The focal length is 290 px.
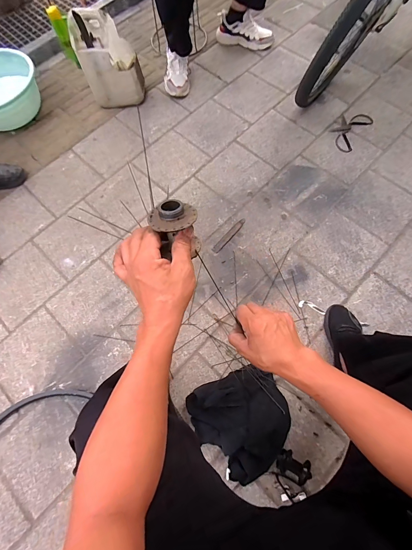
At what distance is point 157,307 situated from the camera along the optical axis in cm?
37.3

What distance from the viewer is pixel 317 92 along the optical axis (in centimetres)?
127.2

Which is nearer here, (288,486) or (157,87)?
(288,486)

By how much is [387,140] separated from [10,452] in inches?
68.02

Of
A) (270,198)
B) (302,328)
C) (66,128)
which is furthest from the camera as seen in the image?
(66,128)

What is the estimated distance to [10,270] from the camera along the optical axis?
3.460 ft

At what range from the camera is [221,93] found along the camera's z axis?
4.359 feet

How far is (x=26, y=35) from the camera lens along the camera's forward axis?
1.595 meters

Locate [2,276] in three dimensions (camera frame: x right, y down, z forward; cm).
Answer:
(-73.0, 0.5, 105.1)

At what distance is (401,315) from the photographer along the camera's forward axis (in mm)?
970

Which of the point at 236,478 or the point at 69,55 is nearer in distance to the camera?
the point at 236,478

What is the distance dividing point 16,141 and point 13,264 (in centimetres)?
59.8

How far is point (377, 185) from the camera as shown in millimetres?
1146

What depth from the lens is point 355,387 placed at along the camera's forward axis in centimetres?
40.9

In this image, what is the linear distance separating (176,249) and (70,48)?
1193 millimetres

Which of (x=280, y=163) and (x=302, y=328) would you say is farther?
(x=280, y=163)

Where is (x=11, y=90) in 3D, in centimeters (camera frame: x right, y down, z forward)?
(-82.5, -78.1, 124.0)

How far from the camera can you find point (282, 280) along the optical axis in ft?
3.367

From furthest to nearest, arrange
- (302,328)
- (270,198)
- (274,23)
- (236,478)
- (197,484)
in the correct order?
(274,23), (270,198), (302,328), (236,478), (197,484)

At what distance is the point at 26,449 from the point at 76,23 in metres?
1.396

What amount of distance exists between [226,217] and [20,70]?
1.075 meters

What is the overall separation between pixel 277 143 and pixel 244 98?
284 mm

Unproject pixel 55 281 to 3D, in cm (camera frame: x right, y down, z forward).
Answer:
(-53.7, 2.2, 104.2)
